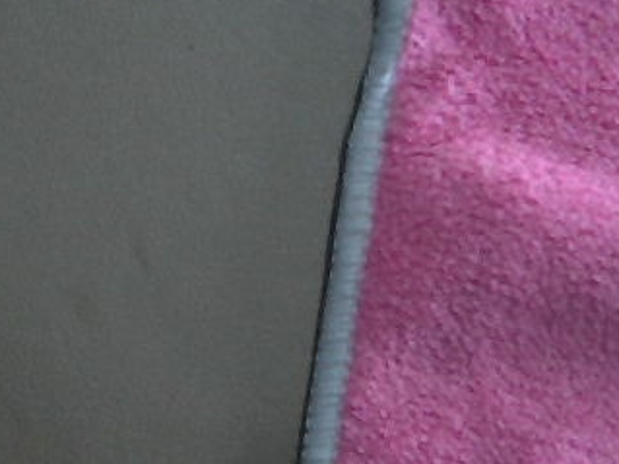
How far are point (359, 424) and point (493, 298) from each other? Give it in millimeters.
33 millimeters
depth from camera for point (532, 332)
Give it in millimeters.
163 millimeters
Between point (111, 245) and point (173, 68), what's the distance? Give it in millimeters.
33 millimeters
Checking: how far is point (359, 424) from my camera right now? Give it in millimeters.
157 millimeters
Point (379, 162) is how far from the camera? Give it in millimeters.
163 millimeters
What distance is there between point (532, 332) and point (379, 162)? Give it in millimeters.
41 millimeters
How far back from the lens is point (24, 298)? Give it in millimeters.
150 millimeters
